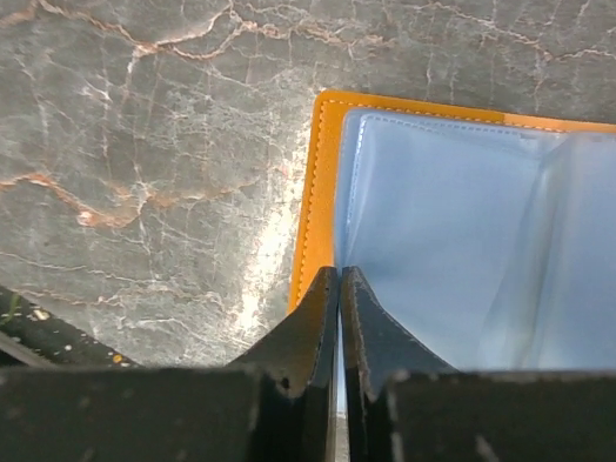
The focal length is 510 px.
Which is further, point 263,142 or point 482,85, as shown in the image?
point 263,142

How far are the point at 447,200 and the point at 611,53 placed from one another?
0.206ft

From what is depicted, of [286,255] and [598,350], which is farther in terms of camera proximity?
[286,255]

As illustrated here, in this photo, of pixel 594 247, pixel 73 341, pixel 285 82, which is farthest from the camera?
pixel 73 341

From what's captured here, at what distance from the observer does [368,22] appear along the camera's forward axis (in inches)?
6.20

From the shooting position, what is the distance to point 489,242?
14.7 cm

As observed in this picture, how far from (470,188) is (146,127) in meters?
0.115

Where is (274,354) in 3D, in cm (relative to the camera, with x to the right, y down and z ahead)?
(-0.5, 2.0, 8.5)

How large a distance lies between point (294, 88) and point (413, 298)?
0.256ft

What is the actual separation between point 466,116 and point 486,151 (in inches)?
0.52

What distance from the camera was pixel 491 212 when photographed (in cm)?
14.6

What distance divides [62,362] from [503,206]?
18.6cm

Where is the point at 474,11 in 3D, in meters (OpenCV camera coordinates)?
(0.050, -0.066, 0.148)

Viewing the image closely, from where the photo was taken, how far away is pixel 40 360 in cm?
22.3

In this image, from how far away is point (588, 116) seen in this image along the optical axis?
14.1 cm

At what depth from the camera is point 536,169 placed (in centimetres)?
14.2

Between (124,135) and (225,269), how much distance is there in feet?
0.202

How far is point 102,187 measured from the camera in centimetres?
19.4

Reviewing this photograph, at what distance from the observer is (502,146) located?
0.473 ft

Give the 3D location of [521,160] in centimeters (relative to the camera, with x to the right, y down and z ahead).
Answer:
(6.2, -2.1, 14.3)

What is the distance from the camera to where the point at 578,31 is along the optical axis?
139mm

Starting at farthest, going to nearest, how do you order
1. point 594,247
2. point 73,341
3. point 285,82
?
1. point 73,341
2. point 285,82
3. point 594,247
